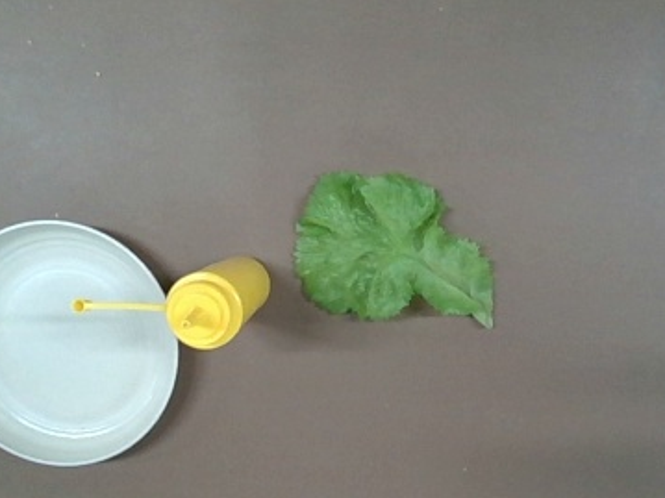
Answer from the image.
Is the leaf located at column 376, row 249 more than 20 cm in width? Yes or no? No
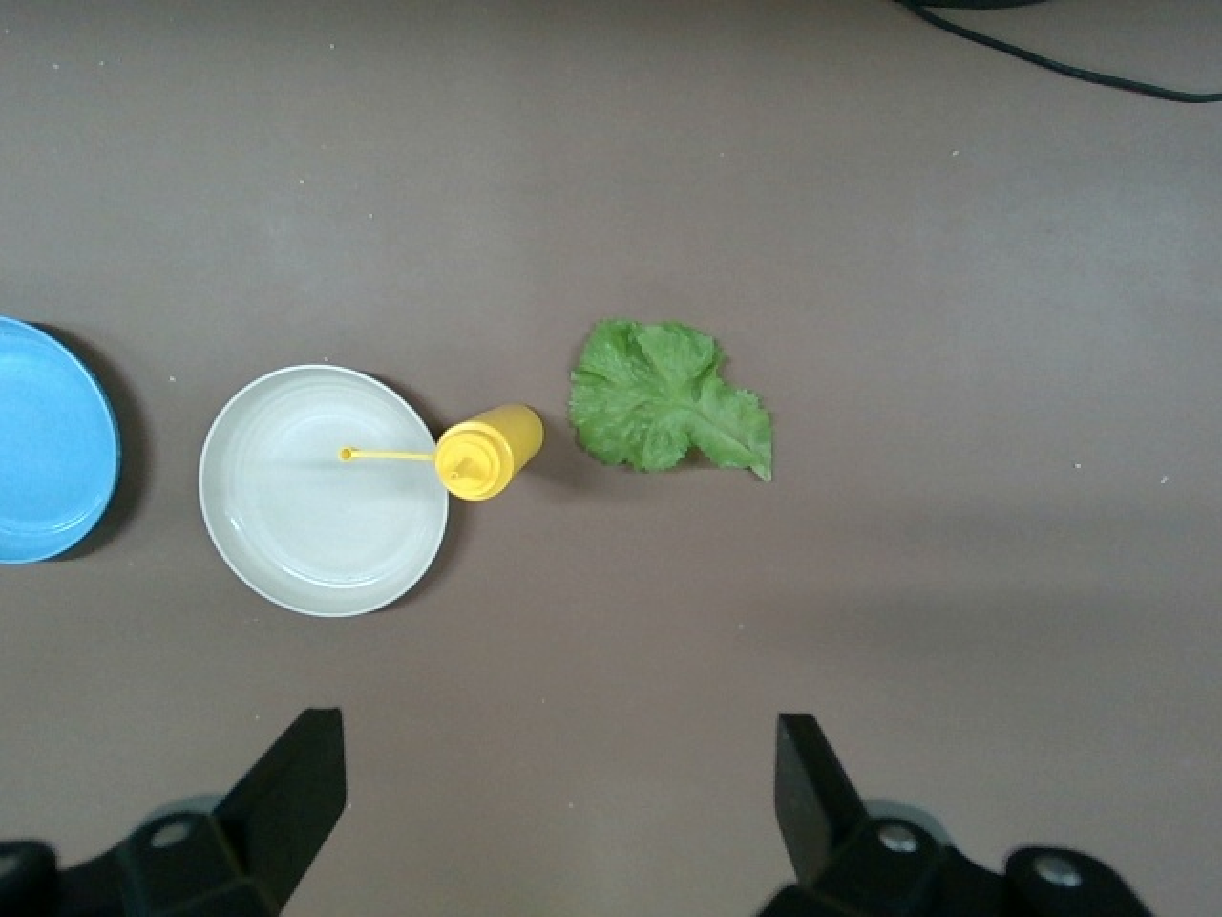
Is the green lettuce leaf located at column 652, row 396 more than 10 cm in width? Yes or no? Yes
